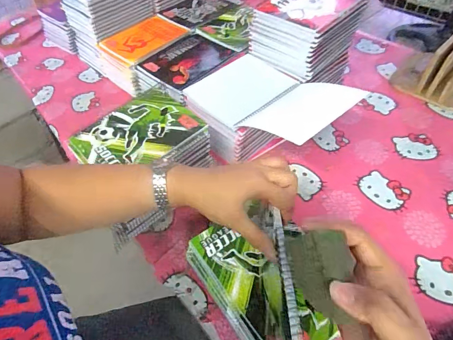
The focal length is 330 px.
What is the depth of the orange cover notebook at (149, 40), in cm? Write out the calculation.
Opposite edges: (98, 46), (190, 30)
Real size ~ 24.8 cm
Apparent size = sqrt((190 - 98)**2 + (46 - 30)**2) = 93 px
Distance from the camera = focal length * real size / apparent size = 330 * 24.8 / 93 = 88.0 cm
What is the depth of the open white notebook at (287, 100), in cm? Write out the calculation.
Opposite edges: (184, 90), (368, 94)
Real size ~ 35.5 cm
Apparent size = sqrt((368 - 184)**2 + (94 - 90)**2) = 184 px
Distance from the camera = focal length * real size / apparent size = 330 * 35.5 / 184 = 63.7 cm
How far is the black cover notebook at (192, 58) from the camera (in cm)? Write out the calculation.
Opposite edges: (140, 89), (218, 44)
Real size ~ 21.5 cm
Apparent size = sqrt((218 - 140)**2 + (89 - 44)**2) = 90 px
Distance from the camera = focal length * real size / apparent size = 330 * 21.5 / 90 = 78.8 cm
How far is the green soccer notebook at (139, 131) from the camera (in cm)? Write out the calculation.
Opposite edges: (68, 140), (209, 142)
Real size ~ 25.0 cm
Apparent size = sqrt((209 - 68)**2 + (142 - 140)**2) = 141 px
Distance from the camera = focal length * real size / apparent size = 330 * 25.0 / 141 = 58.5 cm
